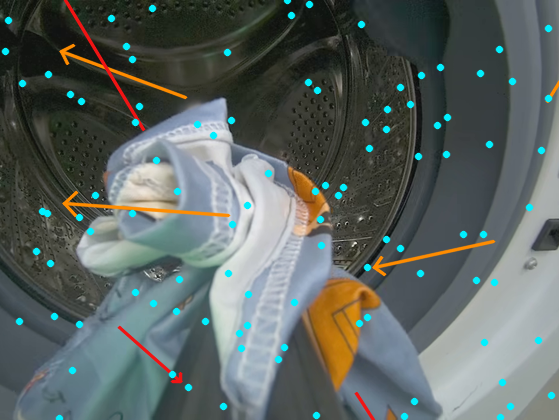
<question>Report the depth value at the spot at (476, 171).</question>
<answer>Close to 16.2 cm.</answer>
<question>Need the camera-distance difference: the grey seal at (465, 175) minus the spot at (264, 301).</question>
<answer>By about 9.7 cm.</answer>
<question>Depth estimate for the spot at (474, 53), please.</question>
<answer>Looks like 12.9 cm.</answer>
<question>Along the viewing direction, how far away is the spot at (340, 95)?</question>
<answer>About 43.5 cm.</answer>
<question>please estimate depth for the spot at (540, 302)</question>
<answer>It's about 20.9 cm away.</answer>
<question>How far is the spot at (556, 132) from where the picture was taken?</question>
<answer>14.3 cm, roughly.</answer>
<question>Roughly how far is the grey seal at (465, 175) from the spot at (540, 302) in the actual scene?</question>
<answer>It's about 12.1 cm.</answer>
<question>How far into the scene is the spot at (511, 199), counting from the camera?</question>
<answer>Approximately 15.5 cm.</answer>
